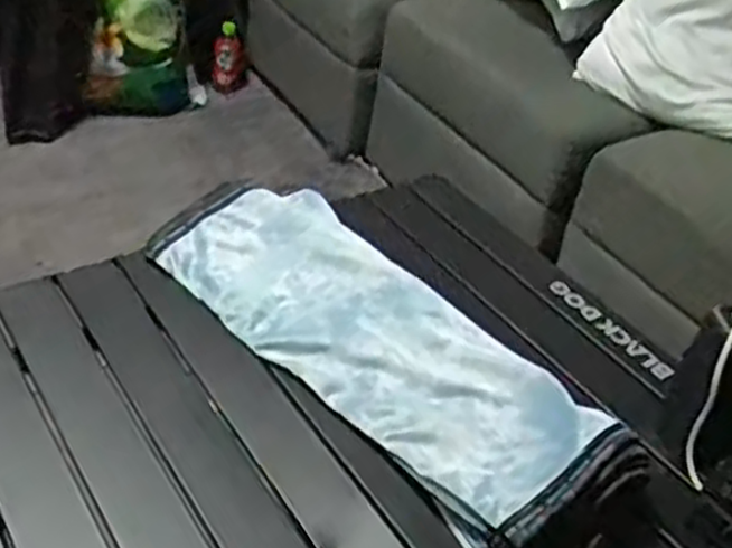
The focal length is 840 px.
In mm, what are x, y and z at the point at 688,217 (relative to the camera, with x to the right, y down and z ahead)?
(416, -73, 1082)

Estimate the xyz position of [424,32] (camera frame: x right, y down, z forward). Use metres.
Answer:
(0.103, -0.424, 1.466)

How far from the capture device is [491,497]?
59.0cm

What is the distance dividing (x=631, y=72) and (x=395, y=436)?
2.830ft

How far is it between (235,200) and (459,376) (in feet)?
0.984

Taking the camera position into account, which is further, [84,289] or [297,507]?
[84,289]

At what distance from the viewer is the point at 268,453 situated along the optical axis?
649 millimetres

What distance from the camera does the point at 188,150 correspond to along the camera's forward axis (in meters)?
1.801

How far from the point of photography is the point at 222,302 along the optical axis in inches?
29.69

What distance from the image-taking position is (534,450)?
2.028ft

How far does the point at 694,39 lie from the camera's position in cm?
125.3

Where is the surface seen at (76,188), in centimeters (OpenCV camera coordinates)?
(-60.6, -17.9, 174.0)

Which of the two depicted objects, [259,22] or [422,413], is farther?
[259,22]

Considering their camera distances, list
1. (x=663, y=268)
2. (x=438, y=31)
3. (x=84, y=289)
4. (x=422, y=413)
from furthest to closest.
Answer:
(x=438, y=31) → (x=663, y=268) → (x=84, y=289) → (x=422, y=413)

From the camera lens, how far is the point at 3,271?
1.403 meters

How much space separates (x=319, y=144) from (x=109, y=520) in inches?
55.00

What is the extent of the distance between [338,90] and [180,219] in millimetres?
1004

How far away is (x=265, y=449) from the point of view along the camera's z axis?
653 millimetres

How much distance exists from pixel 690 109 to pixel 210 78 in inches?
44.74

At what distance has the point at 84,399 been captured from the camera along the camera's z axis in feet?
2.175

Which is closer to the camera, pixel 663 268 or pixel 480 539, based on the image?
pixel 480 539

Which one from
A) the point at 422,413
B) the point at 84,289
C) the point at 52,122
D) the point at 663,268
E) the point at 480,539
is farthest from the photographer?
the point at 52,122

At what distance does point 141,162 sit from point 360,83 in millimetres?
493
